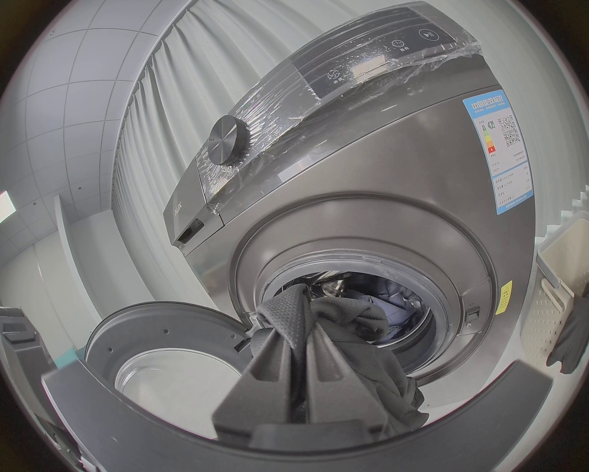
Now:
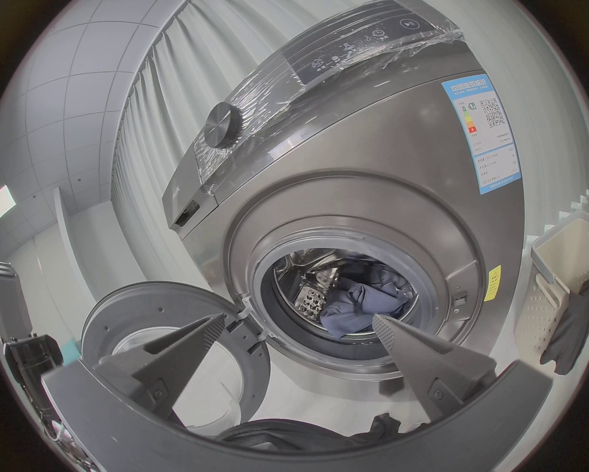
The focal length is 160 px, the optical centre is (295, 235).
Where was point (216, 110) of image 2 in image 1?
[220, 124]
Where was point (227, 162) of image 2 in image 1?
[234, 181]
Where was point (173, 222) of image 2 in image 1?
[176, 239]
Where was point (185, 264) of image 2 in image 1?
[188, 278]
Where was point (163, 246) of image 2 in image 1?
[165, 257]
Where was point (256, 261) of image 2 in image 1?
[266, 282]
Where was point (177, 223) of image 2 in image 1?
[179, 240]
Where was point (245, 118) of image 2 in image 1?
[253, 133]
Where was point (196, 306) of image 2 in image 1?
[202, 326]
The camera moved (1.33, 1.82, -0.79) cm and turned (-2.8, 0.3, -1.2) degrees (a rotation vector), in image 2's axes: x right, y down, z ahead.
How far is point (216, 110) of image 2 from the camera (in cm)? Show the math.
Same point in image 1: (220, 124)
Lens distortion: too large to triangulate
Depth ~ 16.0 cm
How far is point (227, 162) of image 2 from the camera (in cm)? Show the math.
Same point in image 1: (234, 181)
Lens distortion: too large to triangulate
Depth ~ 18.7 cm
